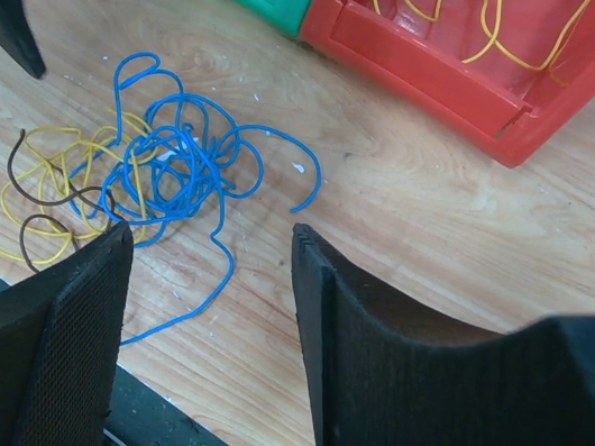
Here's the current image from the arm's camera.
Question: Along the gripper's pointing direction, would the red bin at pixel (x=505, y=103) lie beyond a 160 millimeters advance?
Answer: No.

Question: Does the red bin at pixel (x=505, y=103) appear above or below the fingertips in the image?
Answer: Above.

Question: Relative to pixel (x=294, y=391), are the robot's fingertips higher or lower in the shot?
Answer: Higher.

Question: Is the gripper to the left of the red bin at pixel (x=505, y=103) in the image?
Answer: Yes.

